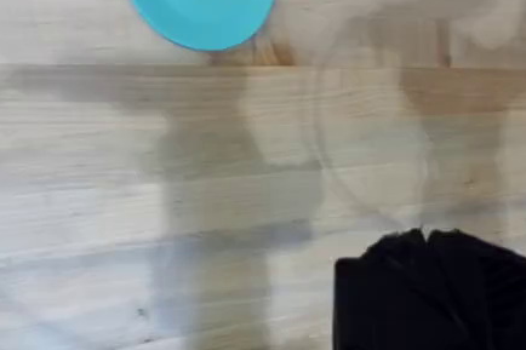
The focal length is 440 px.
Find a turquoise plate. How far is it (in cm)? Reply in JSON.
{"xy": [209, 17], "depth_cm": 34.7}
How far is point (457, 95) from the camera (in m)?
0.454
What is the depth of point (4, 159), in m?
0.318
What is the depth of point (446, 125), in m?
0.456
